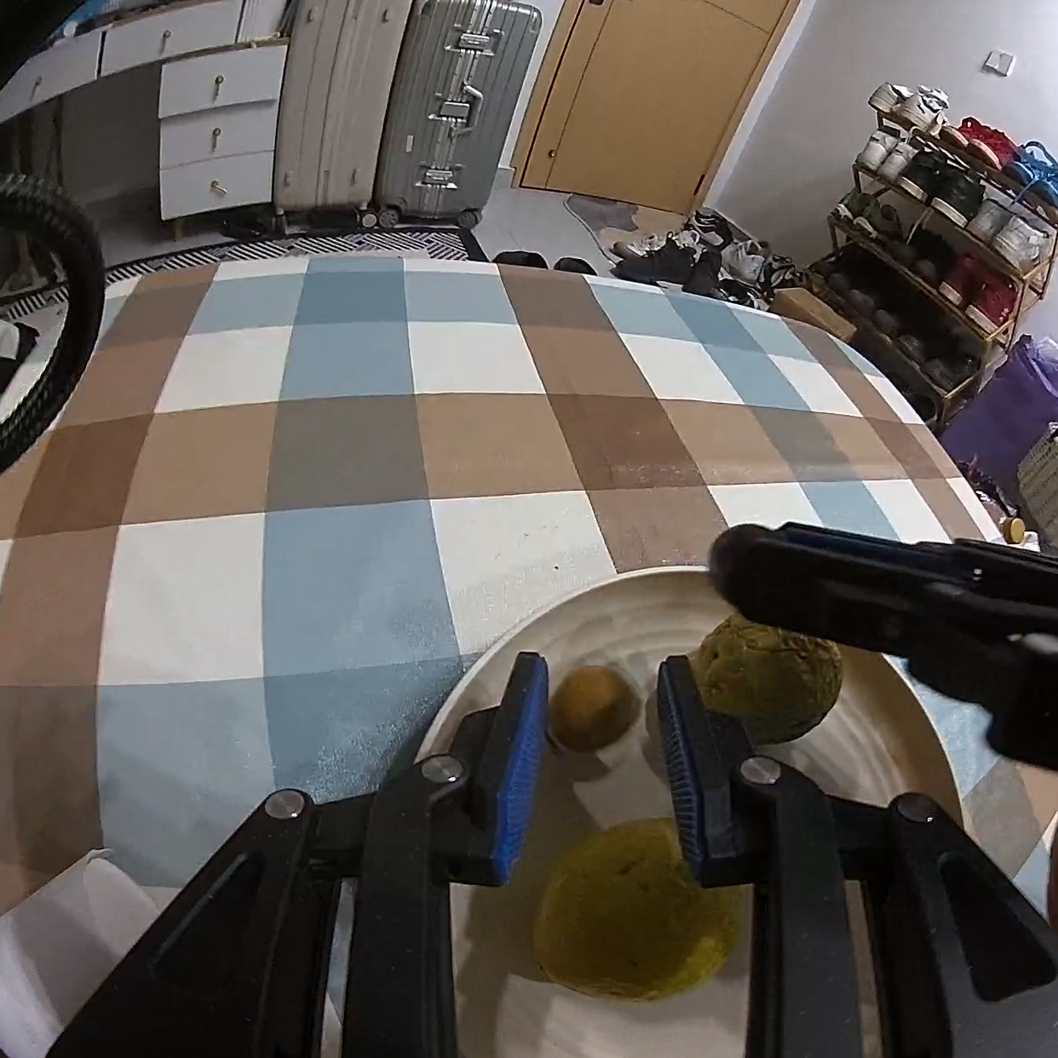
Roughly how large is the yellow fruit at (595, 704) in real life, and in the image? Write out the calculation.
Real span ≈ 2.8 cm
Edge pixels: (557, 743), (622, 678)
Span in pixels = √((622 − 557)² + (743 − 678)²) = 92 px
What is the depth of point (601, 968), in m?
0.085
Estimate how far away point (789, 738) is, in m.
0.152
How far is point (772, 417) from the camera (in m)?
0.315
